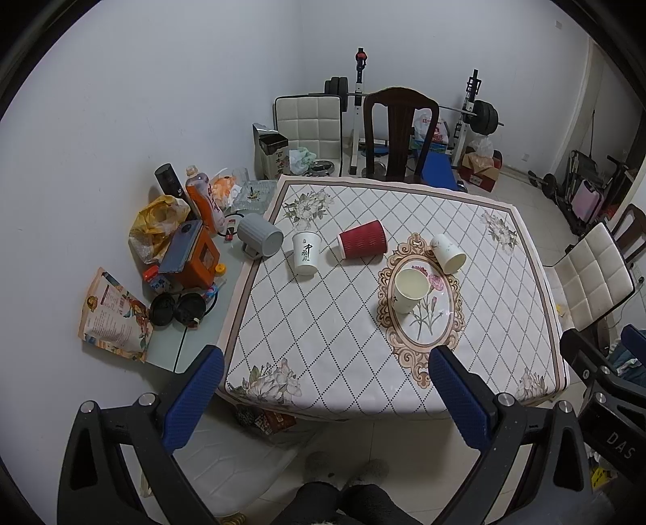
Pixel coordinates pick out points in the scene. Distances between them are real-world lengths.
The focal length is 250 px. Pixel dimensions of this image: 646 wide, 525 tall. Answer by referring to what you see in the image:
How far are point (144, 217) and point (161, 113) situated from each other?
0.305 m

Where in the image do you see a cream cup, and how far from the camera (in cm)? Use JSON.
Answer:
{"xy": [410, 290], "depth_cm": 47.3}

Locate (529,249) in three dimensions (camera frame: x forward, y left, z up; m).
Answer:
(0.625, -0.698, 0.088)

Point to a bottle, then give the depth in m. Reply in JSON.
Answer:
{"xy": [205, 201], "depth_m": 0.602}

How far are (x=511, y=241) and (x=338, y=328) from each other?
65.0cm

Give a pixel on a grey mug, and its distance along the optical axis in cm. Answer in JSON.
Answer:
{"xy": [259, 240], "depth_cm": 58.6}

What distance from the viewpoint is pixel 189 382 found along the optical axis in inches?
3.11

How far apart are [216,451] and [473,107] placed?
2.681 meters

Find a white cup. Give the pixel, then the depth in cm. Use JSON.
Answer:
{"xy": [447, 253], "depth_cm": 55.3}

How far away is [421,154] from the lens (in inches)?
49.41

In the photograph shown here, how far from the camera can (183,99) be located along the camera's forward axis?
52.7 centimetres

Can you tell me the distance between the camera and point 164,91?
435 mm

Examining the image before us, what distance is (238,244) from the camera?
0.680 m

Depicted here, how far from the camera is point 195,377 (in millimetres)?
83

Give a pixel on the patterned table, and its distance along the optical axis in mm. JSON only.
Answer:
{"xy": [323, 335], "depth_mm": 516}

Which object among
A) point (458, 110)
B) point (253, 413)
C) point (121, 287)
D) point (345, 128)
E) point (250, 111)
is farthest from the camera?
point (345, 128)

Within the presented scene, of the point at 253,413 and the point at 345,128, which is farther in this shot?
the point at 345,128

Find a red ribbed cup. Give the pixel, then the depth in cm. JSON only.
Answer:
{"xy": [361, 244], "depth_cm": 57.7}

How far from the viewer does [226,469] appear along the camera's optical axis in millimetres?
431

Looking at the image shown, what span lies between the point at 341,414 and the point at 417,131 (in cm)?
227.2

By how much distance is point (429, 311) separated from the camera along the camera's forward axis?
1.755 feet

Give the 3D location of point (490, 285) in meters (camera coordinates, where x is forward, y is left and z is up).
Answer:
(0.564, -0.452, -0.028)
